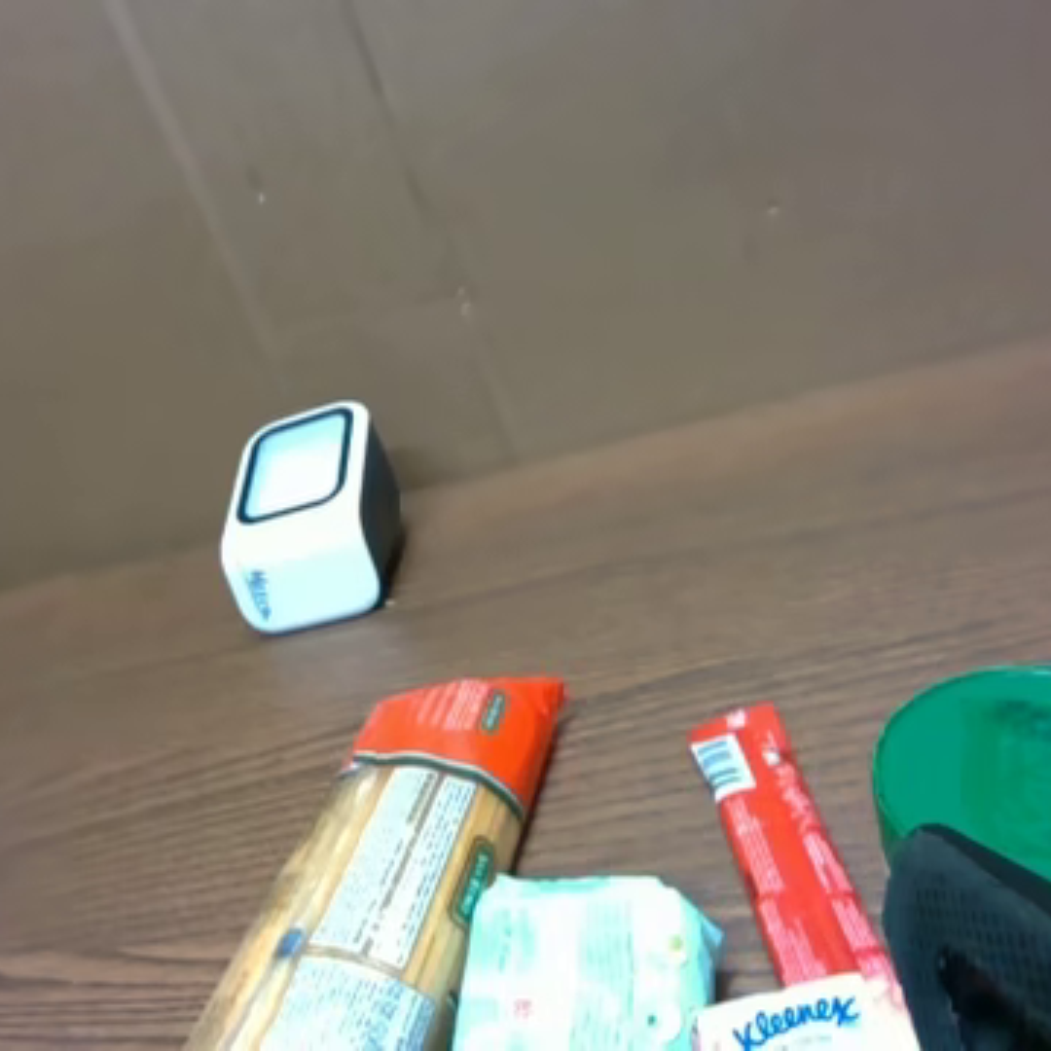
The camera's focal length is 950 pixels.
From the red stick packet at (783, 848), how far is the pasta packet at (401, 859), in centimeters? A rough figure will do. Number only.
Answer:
12
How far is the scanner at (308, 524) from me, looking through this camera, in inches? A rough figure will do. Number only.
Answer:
21
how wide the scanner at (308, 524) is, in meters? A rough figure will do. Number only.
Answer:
0.12
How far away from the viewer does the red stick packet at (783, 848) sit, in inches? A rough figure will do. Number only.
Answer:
12
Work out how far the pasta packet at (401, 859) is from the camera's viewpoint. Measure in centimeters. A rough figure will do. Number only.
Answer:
31
